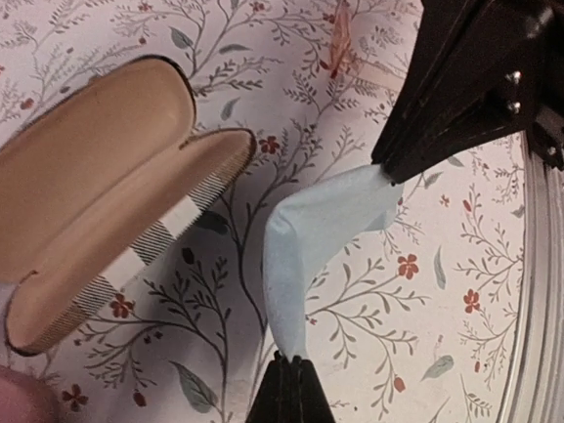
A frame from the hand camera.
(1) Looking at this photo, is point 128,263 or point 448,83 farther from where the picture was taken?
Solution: Point 128,263 is the farther one.
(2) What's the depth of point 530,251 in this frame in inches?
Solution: It's roughly 9.8 inches from the lens.
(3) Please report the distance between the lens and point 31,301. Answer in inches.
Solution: 4.9 inches from the camera.
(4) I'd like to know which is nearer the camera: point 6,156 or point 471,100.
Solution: Point 471,100.
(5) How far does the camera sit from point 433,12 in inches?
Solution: About 4.1 inches from the camera.
